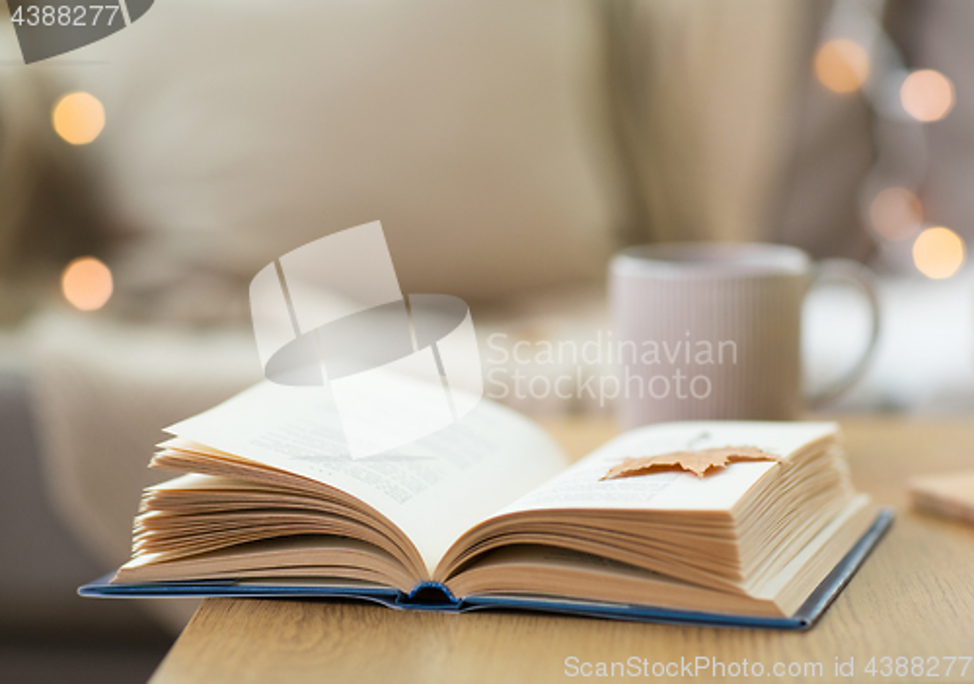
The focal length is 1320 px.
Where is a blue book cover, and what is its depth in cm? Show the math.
Pixel: (505, 603)
Endpoints: (78, 591), (850, 579)
Apparent size = √((850 - 78)² + (591 - 579)²) = 772 px
True size ≈ 26.9 cm
Distance from the camera = focal length · true size / apparent size = 1320 · 26.9 / 772 = 46.0 cm
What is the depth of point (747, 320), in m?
0.591
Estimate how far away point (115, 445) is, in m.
0.760
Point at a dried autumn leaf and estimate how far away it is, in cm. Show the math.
Pixel: (688, 460)
Endpoints: (602, 478), (780, 456)
Apparent size = √((780 - 602)² + (478 - 456)²) = 179 px
True size ≈ 6.5 cm
Distance from the camera = focal length · true size / apparent size = 1320 · 6.5 / 179 = 47.9 cm
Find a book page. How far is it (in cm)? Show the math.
Pixel: (394, 476)
Endpoints: (168, 429), (558, 472)
Apparent size = √((558 - 168)² + (472 - 429)²) = 392 px
True size ≈ 15.1 cm
Distance from the camera = focal length · true size / apparent size = 1320 · 15.1 / 392 = 50.8 cm
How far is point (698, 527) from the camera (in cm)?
43.1
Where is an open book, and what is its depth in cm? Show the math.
Pixel: (497, 517)
Endpoints: (147, 505), (877, 529)
Apparent size = √((877 - 147)² + (529 - 505)²) = 730 px
True size ≈ 25.7 cm
Distance from the camera = focal length · true size / apparent size = 1320 · 25.7 / 730 = 46.5 cm
